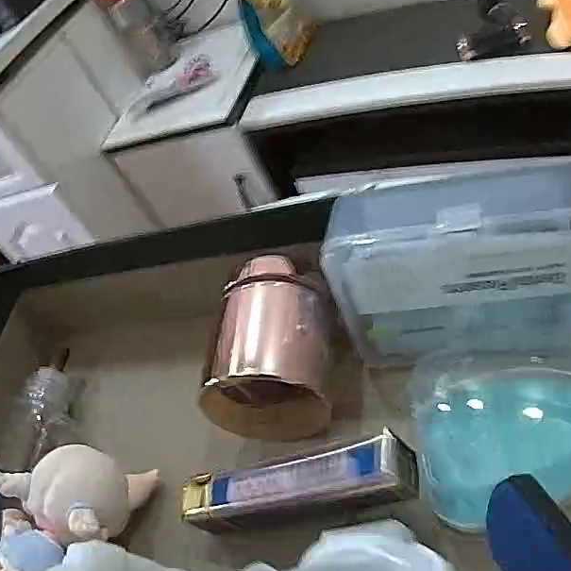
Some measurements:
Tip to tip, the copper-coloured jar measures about 7 centimeters.
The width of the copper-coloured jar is 4 centimeters.
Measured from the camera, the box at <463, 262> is 16 centimeters away.
